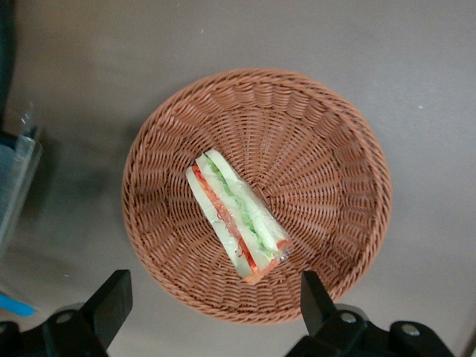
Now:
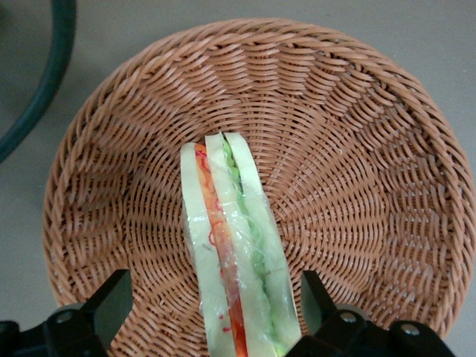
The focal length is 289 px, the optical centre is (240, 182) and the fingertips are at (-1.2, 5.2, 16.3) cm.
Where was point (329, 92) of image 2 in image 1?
[288, 105]
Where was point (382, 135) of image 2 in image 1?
[328, 129]
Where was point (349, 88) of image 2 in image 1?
[299, 102]
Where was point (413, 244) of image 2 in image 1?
[357, 196]
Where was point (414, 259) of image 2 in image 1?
[358, 205]
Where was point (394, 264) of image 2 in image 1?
[349, 210]
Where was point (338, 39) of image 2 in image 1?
[284, 75]
